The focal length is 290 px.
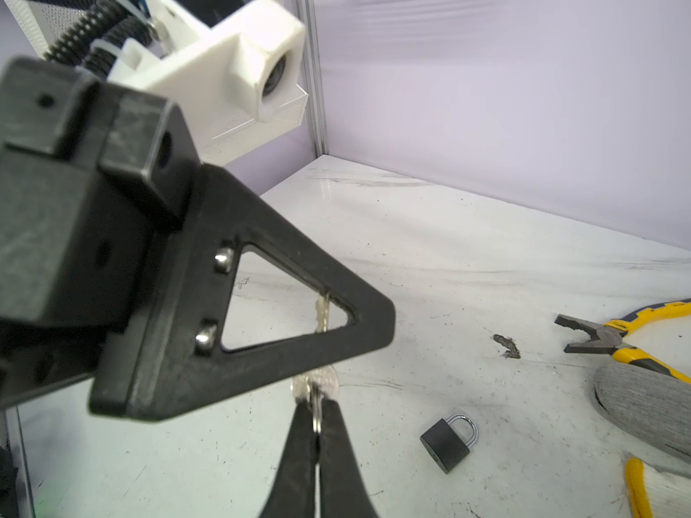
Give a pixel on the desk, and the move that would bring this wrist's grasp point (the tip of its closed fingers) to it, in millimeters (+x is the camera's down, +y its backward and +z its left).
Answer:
[442,269], offset (-35, -350, -151)

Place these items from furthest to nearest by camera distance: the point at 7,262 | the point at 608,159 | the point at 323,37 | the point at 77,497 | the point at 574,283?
1. the point at 323,37
2. the point at 608,159
3. the point at 574,283
4. the point at 77,497
5. the point at 7,262

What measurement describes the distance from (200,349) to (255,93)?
8.7 cm

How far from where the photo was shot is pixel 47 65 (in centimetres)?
4.8

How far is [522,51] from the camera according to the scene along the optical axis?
44.7cm

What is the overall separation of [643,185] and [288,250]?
1.859 feet

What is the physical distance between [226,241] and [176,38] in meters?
0.074

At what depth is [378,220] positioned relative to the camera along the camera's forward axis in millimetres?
540

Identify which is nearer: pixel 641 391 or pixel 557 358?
pixel 641 391

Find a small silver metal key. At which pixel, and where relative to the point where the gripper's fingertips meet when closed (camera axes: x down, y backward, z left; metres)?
(315, 381), offset (-0.009, -0.004, -0.001)

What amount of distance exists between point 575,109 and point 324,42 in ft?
1.598

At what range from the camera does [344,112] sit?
0.699m

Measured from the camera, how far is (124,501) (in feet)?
0.853

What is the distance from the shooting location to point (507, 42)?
451mm

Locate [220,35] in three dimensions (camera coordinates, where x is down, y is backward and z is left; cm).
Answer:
(-6.9, -9.0, 4.1)

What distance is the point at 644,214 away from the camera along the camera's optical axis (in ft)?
1.532

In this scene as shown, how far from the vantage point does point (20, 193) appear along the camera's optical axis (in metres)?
0.044

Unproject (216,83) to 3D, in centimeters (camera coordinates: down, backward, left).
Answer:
(-5.9, -9.8, 4.6)
